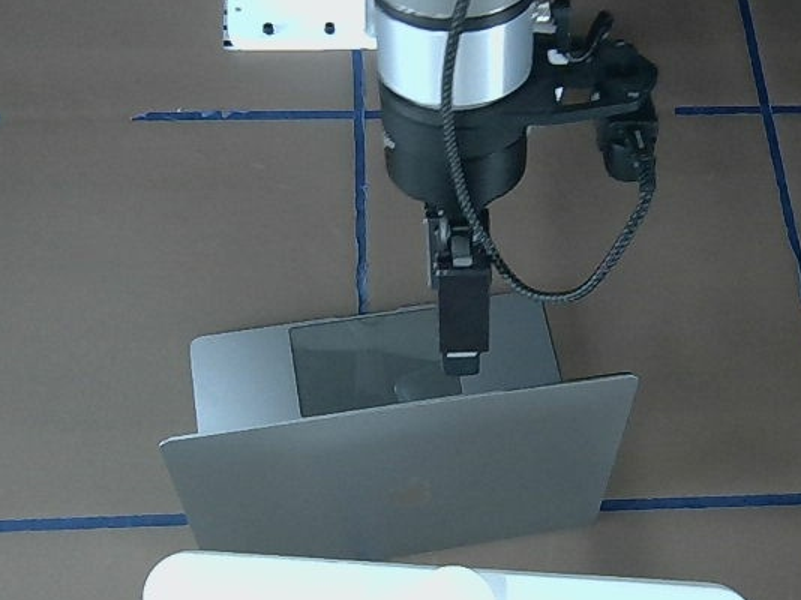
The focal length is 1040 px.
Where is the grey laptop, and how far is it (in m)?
(434, 429), 0.664 m
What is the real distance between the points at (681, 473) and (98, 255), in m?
0.543
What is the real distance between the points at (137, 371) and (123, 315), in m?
0.055
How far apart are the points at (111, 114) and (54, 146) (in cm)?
6.1
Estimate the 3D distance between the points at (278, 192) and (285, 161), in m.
0.034
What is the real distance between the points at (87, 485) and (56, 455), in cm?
3.7
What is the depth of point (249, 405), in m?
0.854
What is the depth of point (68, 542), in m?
0.815
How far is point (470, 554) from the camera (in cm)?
82.4
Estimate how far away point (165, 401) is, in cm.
87.0
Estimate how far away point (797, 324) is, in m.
0.924
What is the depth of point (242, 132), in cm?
98.0
